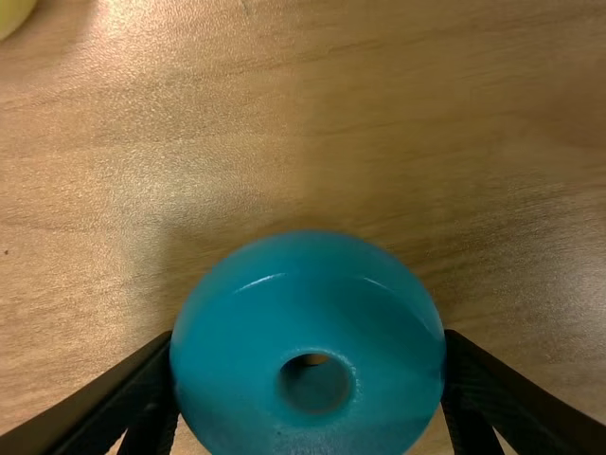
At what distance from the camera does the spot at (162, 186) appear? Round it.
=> I'd estimate 8 centimeters.
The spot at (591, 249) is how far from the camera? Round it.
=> Depth: 10 centimeters.
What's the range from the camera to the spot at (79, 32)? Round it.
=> That's 7 centimeters.
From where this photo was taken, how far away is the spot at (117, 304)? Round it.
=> The camera is 9 centimeters from the spot at (117, 304).
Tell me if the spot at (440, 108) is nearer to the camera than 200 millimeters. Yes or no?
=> Yes
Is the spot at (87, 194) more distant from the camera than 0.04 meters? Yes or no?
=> Yes
